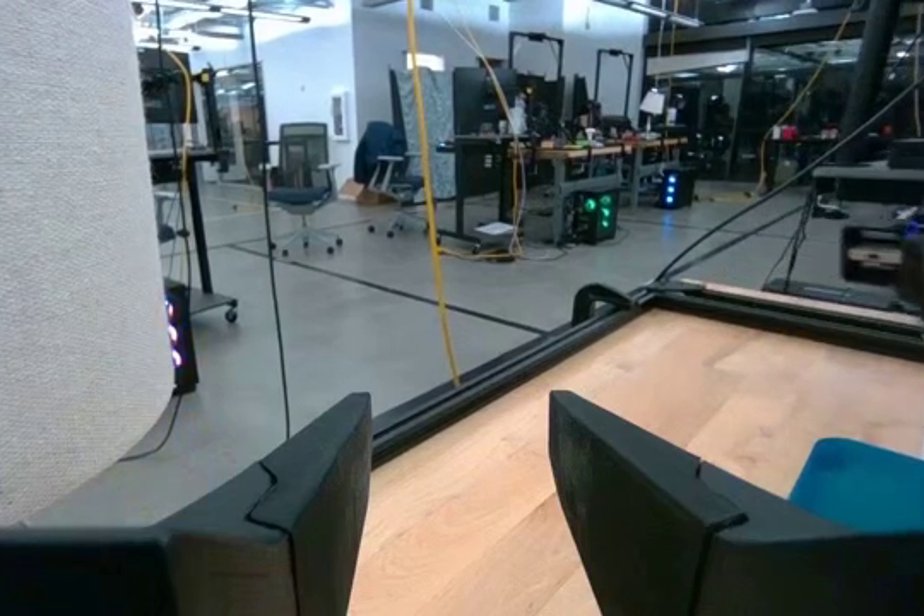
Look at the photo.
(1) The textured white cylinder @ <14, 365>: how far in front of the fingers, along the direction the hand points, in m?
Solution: About 0.023 metres
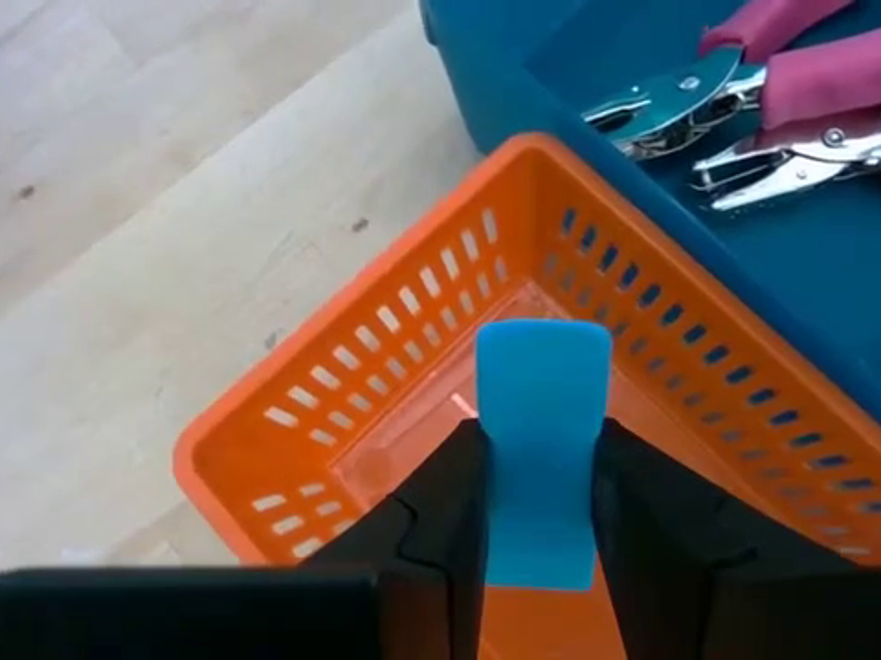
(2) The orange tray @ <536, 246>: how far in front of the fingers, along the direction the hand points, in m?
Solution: About 0.073 metres
